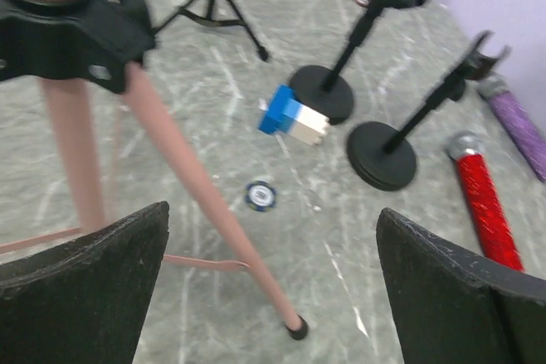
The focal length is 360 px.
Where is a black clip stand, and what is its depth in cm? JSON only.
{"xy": [381, 153], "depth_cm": 50.7}
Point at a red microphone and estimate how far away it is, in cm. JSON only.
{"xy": [464, 149], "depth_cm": 55.3}
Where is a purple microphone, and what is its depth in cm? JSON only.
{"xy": [510, 114], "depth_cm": 67.4}
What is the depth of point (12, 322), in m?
0.065
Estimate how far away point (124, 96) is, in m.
0.142
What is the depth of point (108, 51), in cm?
12.5
